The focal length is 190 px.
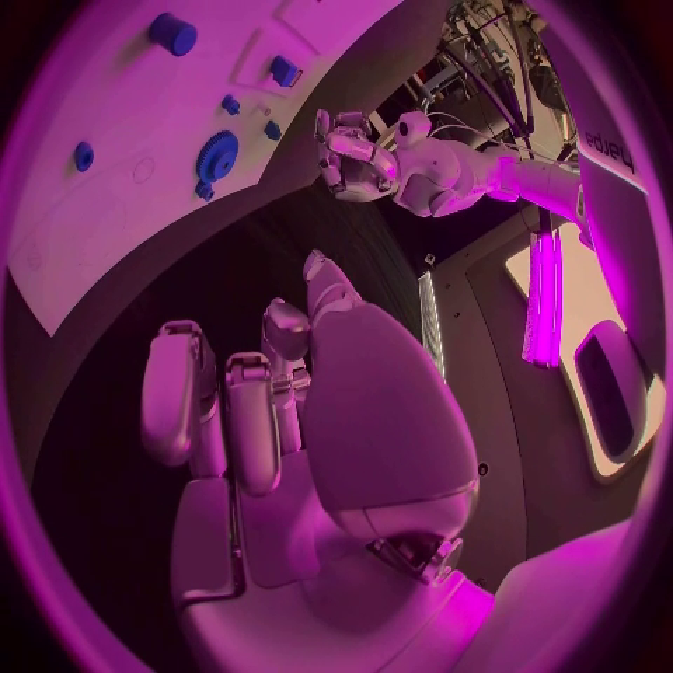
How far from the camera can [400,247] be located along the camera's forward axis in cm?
255.4

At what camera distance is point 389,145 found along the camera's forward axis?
4.063 ft

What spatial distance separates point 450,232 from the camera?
2260 millimetres

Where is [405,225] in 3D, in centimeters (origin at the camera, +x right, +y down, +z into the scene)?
(106.1, -127.6, 241.0)

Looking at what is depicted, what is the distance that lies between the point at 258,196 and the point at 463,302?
223.2 cm

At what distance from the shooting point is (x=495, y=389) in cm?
117.3

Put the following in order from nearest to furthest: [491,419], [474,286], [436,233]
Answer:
[491,419] → [474,286] → [436,233]

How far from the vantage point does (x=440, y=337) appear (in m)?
1.851

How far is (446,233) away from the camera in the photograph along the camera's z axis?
2.289 metres

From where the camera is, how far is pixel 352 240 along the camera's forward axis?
1513mm

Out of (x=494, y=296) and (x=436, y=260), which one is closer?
(x=494, y=296)

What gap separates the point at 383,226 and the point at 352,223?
901mm

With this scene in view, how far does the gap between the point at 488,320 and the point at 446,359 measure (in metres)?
0.556

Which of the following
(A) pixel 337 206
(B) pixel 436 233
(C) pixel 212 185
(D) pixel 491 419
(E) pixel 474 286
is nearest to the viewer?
(C) pixel 212 185

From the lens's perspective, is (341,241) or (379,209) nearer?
(341,241)

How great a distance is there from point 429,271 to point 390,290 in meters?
1.282

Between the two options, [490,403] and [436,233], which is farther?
[436,233]

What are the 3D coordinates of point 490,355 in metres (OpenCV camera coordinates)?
(1.415, 0.137, 1.338)

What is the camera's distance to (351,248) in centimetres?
144.9

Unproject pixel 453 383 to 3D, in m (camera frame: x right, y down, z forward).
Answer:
(1.099, 0.341, 1.480)

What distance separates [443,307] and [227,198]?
7.654 feet

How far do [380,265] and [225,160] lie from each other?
1.779m

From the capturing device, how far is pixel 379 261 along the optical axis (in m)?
1.811
